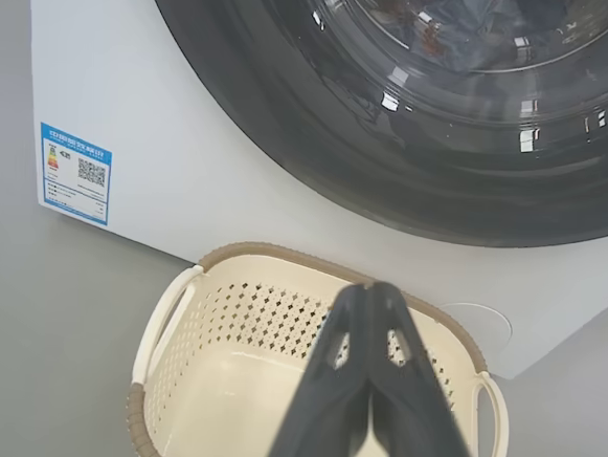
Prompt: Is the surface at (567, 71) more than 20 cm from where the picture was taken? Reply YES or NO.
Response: YES.

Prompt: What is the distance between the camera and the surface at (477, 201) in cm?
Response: 36.8

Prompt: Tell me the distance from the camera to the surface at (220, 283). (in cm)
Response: 47.0

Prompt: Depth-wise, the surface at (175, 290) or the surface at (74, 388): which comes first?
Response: surface at (175, 290)

